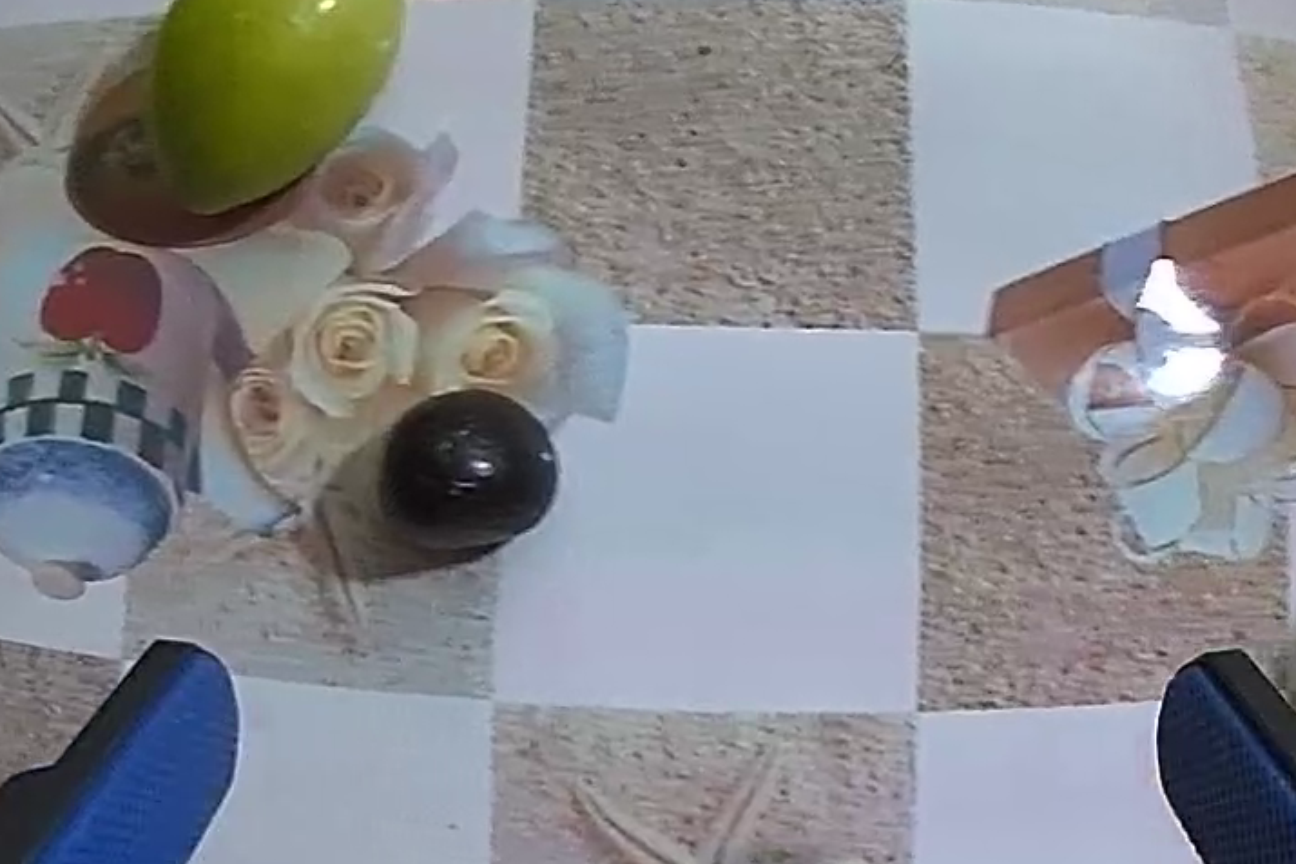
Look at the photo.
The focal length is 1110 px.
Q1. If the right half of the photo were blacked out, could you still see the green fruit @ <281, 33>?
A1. Yes.

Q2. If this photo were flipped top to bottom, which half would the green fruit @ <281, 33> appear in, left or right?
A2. Left.

